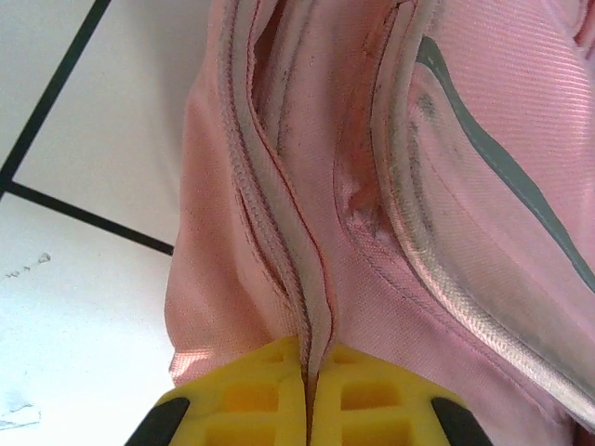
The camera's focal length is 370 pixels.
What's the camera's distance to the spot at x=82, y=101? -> ~12.5 centimeters.
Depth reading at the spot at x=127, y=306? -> ~13.7 centimeters.
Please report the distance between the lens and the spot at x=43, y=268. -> ~12.3 centimeters.
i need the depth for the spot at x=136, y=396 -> ~14.0 centimeters.
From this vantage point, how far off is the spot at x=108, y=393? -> ~13.6 centimeters.
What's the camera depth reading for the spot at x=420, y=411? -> ~6.1 centimeters.
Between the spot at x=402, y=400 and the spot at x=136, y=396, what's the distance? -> ~11.6 centimeters.
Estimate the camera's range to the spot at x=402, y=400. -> ~6.5 centimeters.
